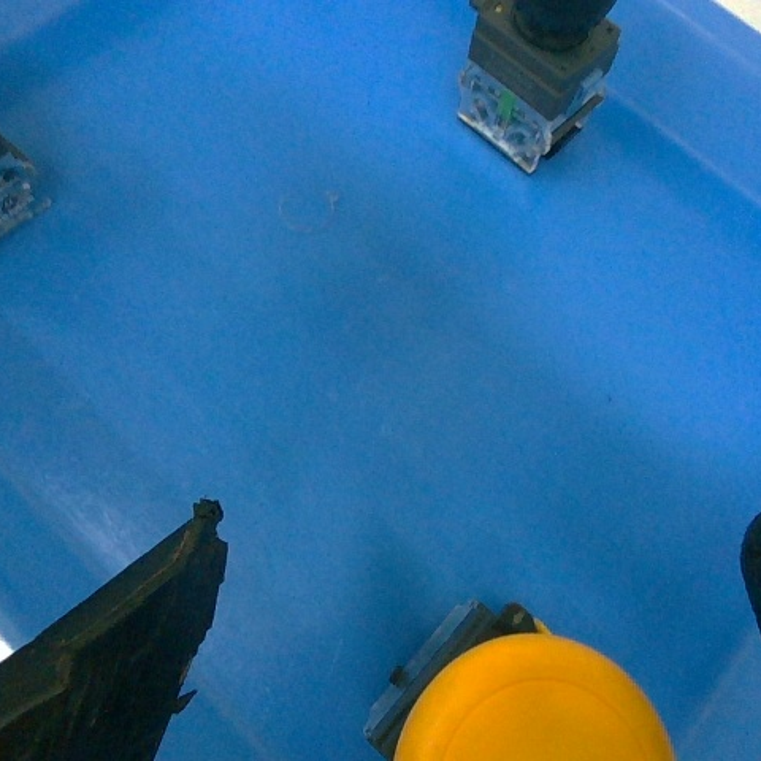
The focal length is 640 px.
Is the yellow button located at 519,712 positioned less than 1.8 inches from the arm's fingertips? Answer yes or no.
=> Yes
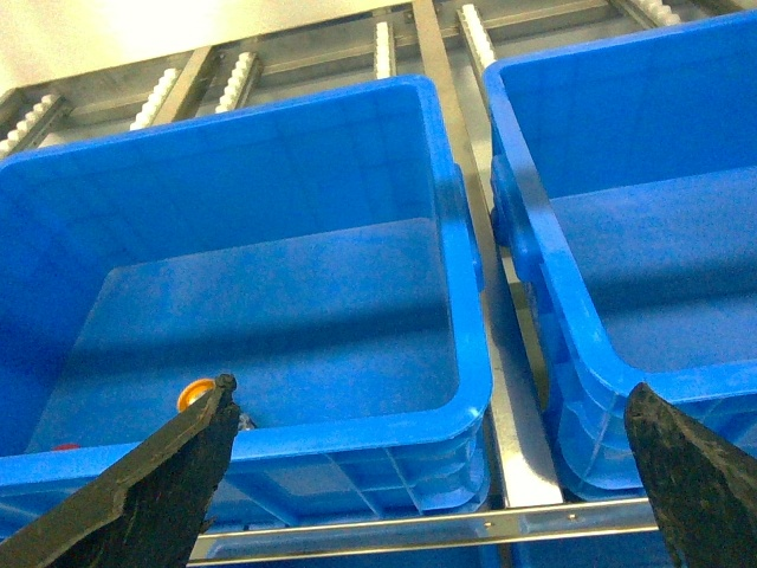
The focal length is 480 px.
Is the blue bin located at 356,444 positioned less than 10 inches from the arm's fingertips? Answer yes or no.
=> Yes
